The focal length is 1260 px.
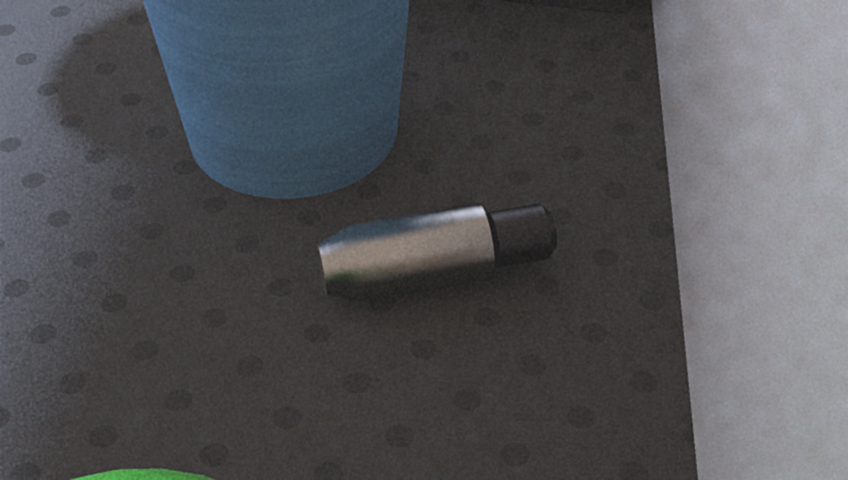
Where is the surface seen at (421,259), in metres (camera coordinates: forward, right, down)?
(0.244, 0.000, 0.004)

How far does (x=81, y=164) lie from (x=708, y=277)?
0.144 m

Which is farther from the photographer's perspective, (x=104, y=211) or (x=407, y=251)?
(x=104, y=211)

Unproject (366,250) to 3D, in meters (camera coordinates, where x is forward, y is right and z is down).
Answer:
(0.242, -0.011, 0.002)

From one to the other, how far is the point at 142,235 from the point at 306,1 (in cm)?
6.6

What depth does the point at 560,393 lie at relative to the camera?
0.772 feet

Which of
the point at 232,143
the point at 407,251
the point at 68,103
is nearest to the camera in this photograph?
the point at 407,251

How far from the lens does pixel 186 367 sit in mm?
241

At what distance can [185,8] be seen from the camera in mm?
240

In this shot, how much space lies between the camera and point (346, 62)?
0.823 feet

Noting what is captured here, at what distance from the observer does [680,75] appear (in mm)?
267

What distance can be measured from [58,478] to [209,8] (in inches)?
3.54

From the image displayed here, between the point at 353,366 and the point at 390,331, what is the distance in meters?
0.011

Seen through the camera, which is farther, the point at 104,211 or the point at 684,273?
the point at 104,211

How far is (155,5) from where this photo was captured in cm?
24.7

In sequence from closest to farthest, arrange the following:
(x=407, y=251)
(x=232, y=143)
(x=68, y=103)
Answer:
1. (x=407, y=251)
2. (x=232, y=143)
3. (x=68, y=103)

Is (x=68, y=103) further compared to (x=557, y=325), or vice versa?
(x=68, y=103)

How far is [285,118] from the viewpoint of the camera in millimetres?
257

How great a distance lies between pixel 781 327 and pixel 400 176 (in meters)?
0.132

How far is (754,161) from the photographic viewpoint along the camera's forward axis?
183 mm

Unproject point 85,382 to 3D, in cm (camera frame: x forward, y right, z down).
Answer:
(23.9, -6.4, 2.7)

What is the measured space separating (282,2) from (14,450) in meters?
0.095

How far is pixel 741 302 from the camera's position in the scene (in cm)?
18.8
